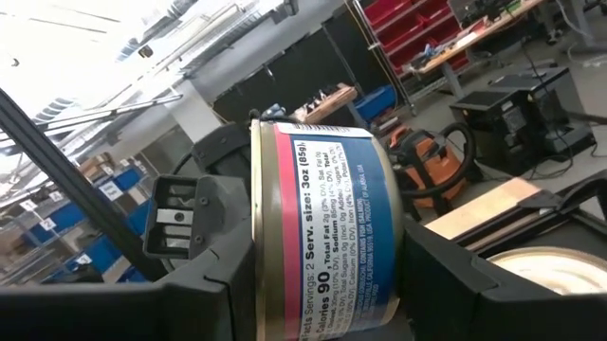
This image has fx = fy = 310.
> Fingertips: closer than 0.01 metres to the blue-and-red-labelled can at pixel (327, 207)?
No.
